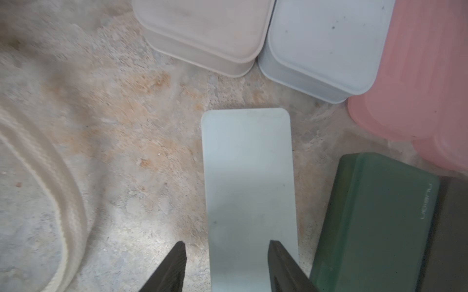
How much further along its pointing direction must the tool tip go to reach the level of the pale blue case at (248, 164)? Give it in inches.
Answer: 2 in
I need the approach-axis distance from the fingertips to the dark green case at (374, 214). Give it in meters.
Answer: 0.03 m
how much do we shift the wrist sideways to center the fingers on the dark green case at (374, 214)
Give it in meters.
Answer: 0.12 m right
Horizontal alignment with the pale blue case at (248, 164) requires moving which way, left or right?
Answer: right
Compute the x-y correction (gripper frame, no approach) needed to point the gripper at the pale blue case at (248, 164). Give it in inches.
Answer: 1 in right, 1 in up
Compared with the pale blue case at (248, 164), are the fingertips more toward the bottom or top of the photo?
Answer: bottom
